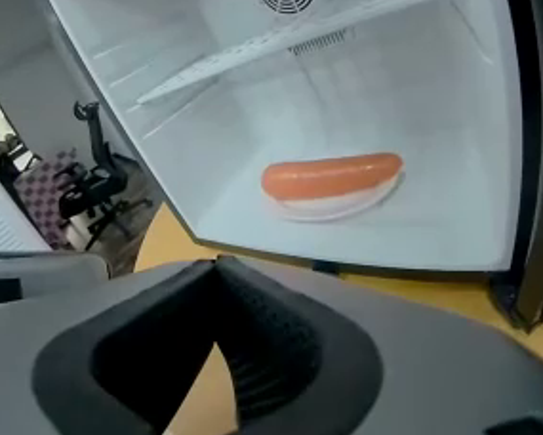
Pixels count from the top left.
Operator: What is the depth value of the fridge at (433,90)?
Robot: 32.8 cm
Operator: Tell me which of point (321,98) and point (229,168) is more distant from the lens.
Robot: point (229,168)
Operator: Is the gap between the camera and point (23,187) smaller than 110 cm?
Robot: no
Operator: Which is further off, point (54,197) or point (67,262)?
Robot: point (54,197)
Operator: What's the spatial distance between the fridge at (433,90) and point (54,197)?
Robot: 280.1 cm
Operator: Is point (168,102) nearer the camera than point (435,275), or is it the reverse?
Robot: point (435,275)
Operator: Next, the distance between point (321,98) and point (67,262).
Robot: 38.6 cm
